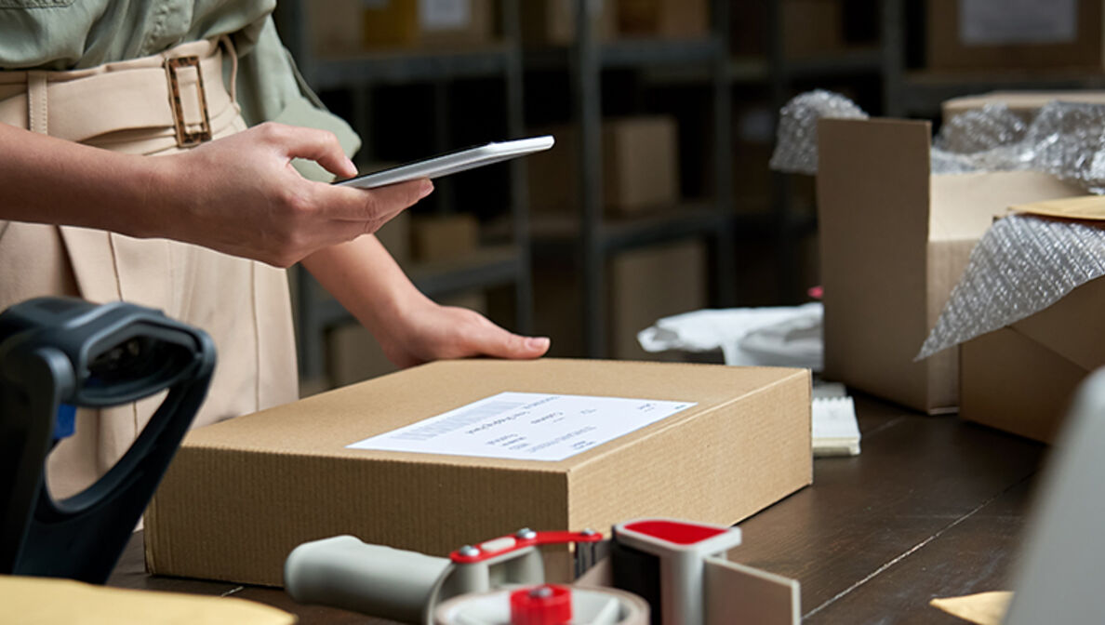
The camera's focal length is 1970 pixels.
Operator: Quick one: depth of the silver tablet at (452, 161)? Tell me briefly.
Robot: It's roughly 1.3 m from the lens.
Operator: Estimate how far the belt buckle at (179, 108) lies from the silver tablet at (452, 161) in the physical scene. Tell me briefly.
Robot: My estimate is 0.4 m.
Operator: What's the distance to the belt buckle at (179, 108) from the camera position? Tell me briefly.
Robot: The belt buckle at (179, 108) sits about 1.5 m away.
Operator: what depth is pixel (181, 219) at
Tell me briefly.
Robot: Close to 1.3 m.
Operator: What distance separates pixel (202, 492) from the camera? Tell me briefly.
Robot: It's roughly 1.2 m from the lens.
